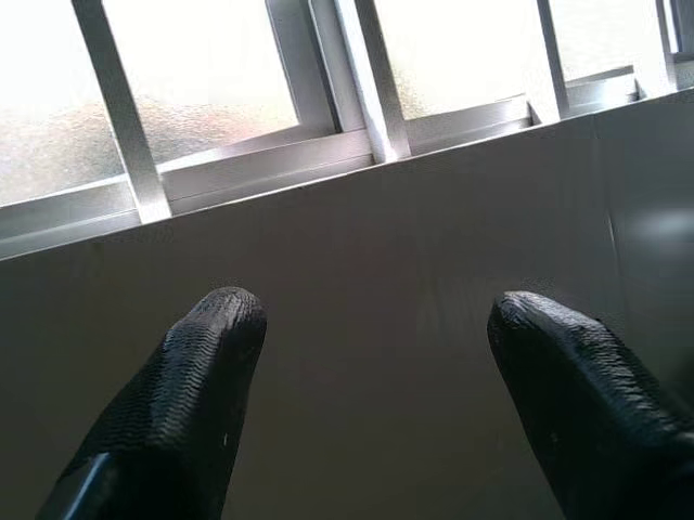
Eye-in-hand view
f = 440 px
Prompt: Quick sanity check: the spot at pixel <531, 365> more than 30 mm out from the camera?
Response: Yep

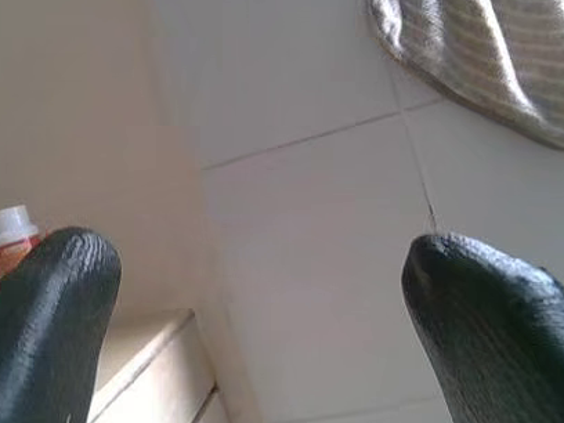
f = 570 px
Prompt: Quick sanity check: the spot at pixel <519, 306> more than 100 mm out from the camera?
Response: Nope

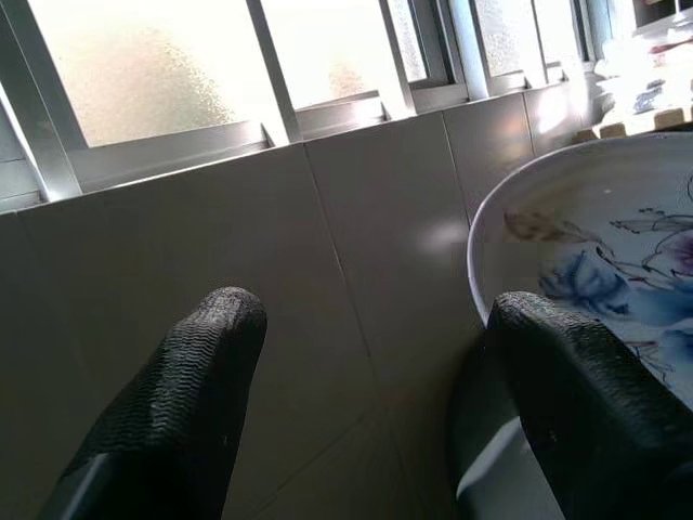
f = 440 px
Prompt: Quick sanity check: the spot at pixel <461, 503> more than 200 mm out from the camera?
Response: Yep

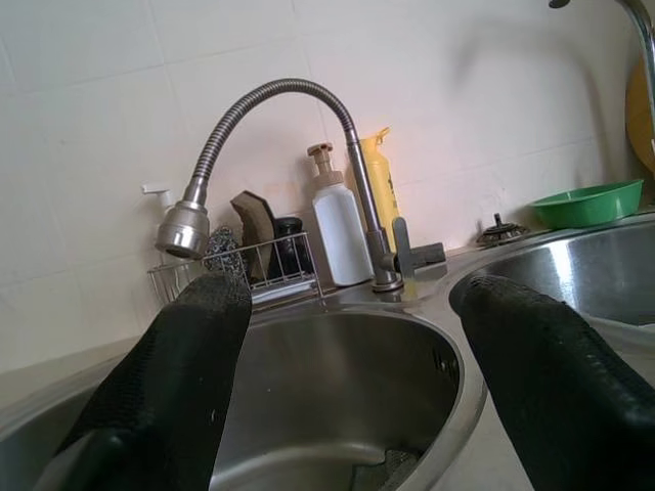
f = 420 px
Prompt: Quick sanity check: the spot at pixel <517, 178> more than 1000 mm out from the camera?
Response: Nope

